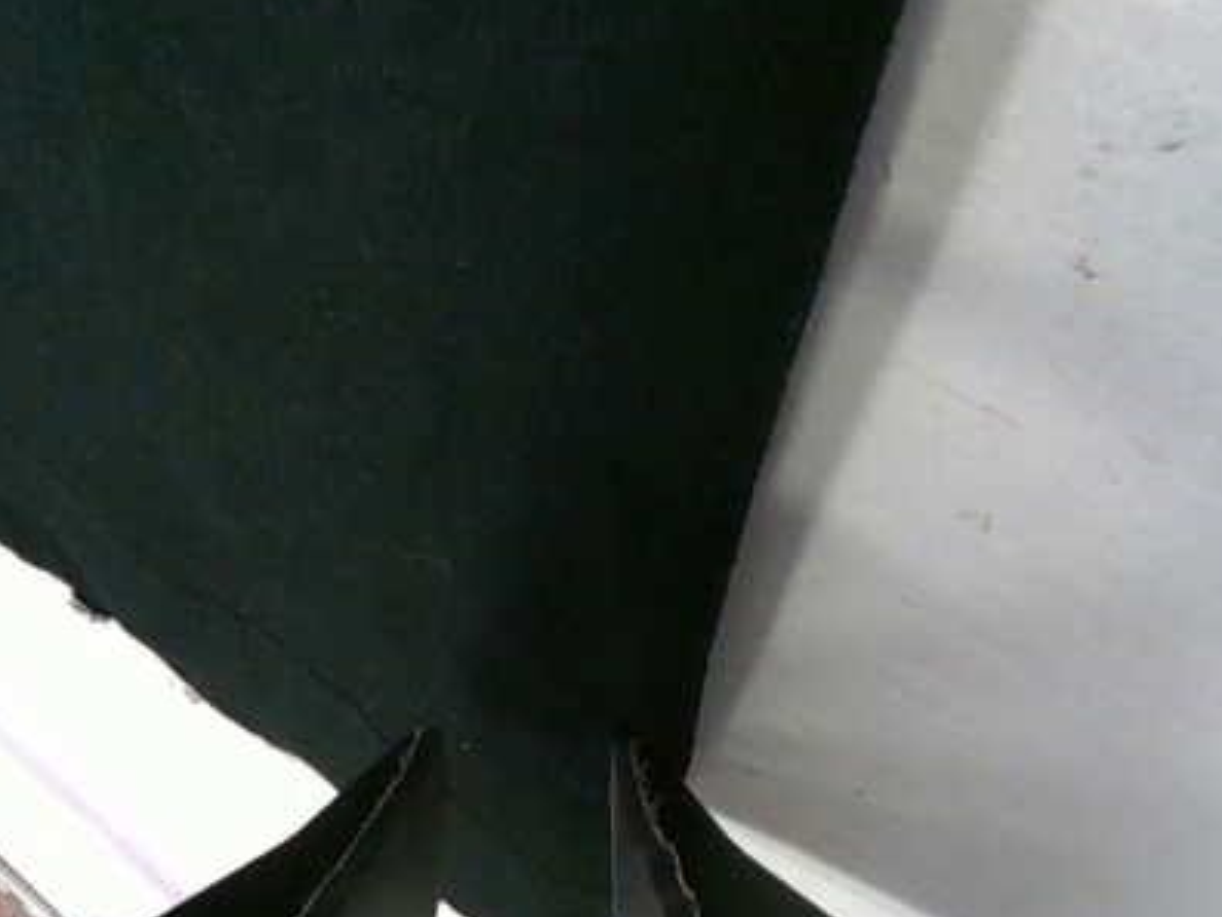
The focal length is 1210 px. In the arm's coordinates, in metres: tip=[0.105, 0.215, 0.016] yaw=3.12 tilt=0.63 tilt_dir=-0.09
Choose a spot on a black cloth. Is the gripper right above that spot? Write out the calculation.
Black cloth: pixel (310, 251)
Where the gripper would land: (549, 740)
Error right in the picture ≈ -0.028 m
Error up in the picture ≈ 0.058 m
Picture right, in the arm's axes = (cos(yaw), sin(yaw)) = (cos(3.12), sin(3.12)) = (-1.000, 0.022)
Picture up, in the arm's axes = (-sin(yaw), cos(yaw)) = (-0.022, -1.000)
Move = error right · picture right + error up · picture up = -0.028 · (-1.000, 0.022) + 0.058 · (-0.022, -1.000) = (0.027, -0.059) m
Target = tip + move = (0.105, 0.215) + (0.027, -0.059) = (0.132, 0.156) m
Length of the move = √(0.027² + (-0.059)²) = 0.065 m
Lined up (within 0.02 m)? 0.065 ≥ 0.02, so no
